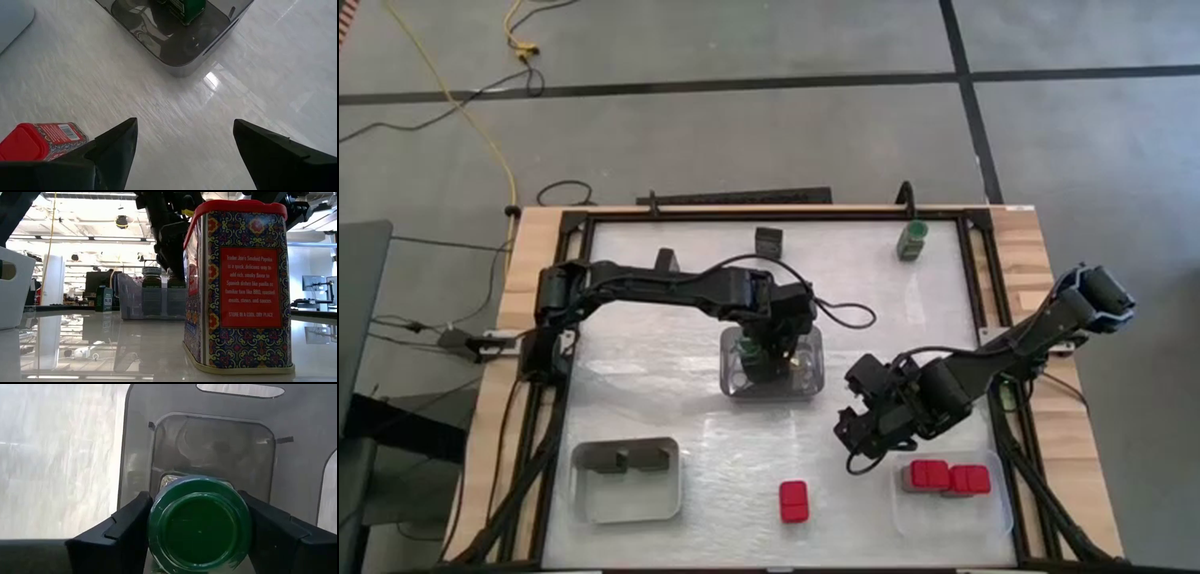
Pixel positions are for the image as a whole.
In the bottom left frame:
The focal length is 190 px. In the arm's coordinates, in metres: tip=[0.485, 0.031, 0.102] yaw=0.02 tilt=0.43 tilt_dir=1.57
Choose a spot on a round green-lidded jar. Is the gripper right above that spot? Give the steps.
Round green-lidded jar: pixel (198, 532)
Going straight down, the gripper lands at: (192, 501)
Offset right in the image ≈ 0.000 m
Offset up in the image ≈ -0.009 m
Image right, in the arm's axes = (cos(yaw), sin(yaw)) = (cos(0.02), sin(0.02)) = (1.000, 0.020)
Image up, in the arm's axes = (-sin(yaw), cos(yaw)) = (-0.020, 1.000)
Move = offset right × image right + offset up × image up = 0.000 × (1.000, 0.020) + (-0.009) × (-0.020, 1.000) = (0.000, -0.009) m
Target = tip + move = (0.485, 0.031) + (0.000, -0.009) = (0.485, 0.022) m
Length of the move = √(0.000² + (-0.009)²) = 0.009 m
Lined up (within 0.02 m)? 0.009 < 0.02, so yes
